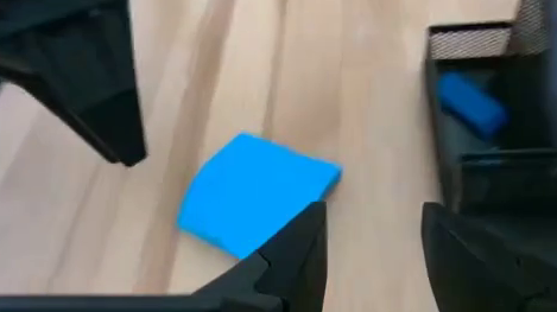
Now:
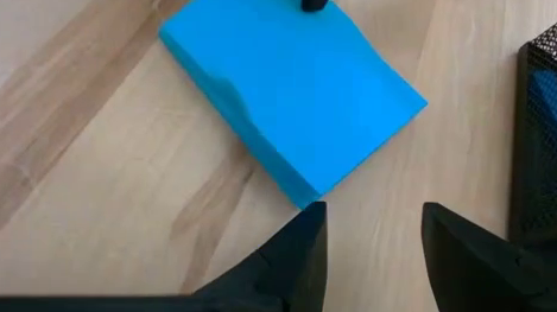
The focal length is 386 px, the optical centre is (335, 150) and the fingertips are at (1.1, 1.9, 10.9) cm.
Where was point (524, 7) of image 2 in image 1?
[423, 23]
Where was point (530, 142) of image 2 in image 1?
[447, 129]
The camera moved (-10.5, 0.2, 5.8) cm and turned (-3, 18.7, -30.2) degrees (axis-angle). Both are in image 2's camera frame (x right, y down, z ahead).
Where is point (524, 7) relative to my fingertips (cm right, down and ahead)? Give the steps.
In image 1: (423, 23)
Lens distortion: small
Corrected for the turn = (423, 23) rotated by (3, -18.7, 30.2) degrees = (357, 35)
Parallax in x = 357 − 524 = -167 px
Pixels from centre = 357 − 335 = 22 px
Depth = (focal length × move right − pixels from centre × move ahead) ÷ parallax = (386 × (-10.5) − 22 × 5.8) ÷ (-167) = (-4053 − 127.6) ÷ (-167) = -4180.6 ÷ (-167) = 25.0 cm
Right of the camera ≈ 12.4 cm
Down from the camera ≈ -9.4 cm
Offset = (right, down, depth) − fingertips = (12.4, -9.4, 25.0) − (1.1, 1.9, 10.9) = (11.3, -11.3, 14.1) cm
Is that point where the fingertips would close? no
